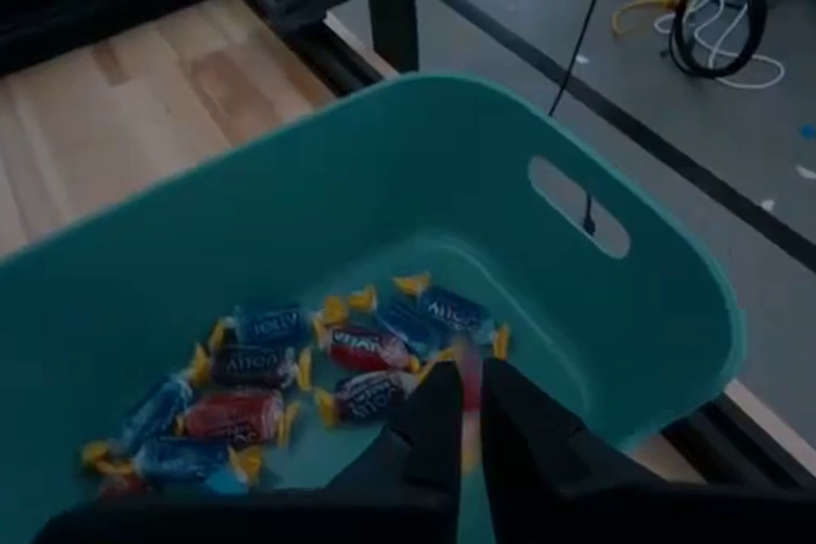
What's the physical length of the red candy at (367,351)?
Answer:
3.3 cm
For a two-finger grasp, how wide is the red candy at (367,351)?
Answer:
1.6 cm
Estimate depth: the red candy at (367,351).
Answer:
19.9 cm
